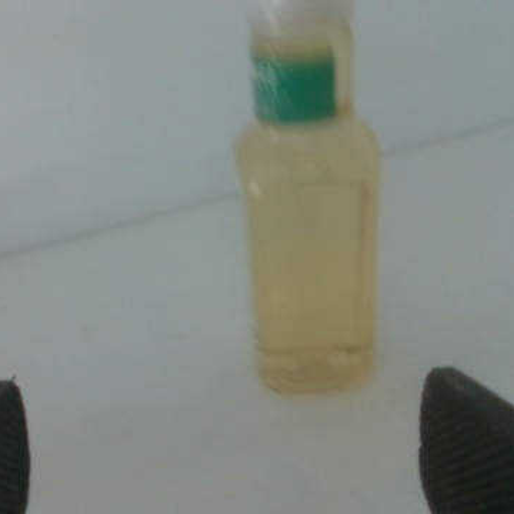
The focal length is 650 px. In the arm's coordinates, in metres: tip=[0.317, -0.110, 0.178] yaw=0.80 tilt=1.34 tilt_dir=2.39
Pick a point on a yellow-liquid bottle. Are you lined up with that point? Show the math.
Yellow-liquid bottle: pixel (307, 244)
Where the gripper would land if lowered vertically: below the image
Error right in the image ≈ 0.038 m
Error up in the image ≈ 0.156 m
Image right, in the arm's axes = (cos(yaw), sin(yaw)) = (cos(0.80), sin(0.80)) = (0.697, 0.717)
Image up, in the arm's axes = (-sin(yaw), cos(yaw)) = (-0.717, 0.697)
Move = error right · image right + error up · image up = 0.038 · (0.697, 0.717) + 0.156 · (-0.717, 0.697) = (-0.085, 0.136) m
New position = tip + move = (0.317, -0.110) + (-0.085, 0.136) = (0.232, 0.026) m
Distance to move = √((-0.085)² + 0.136²) = 0.160 m
Lined up (within 0.02 m)? 0.160 ≥ 0.02, so no
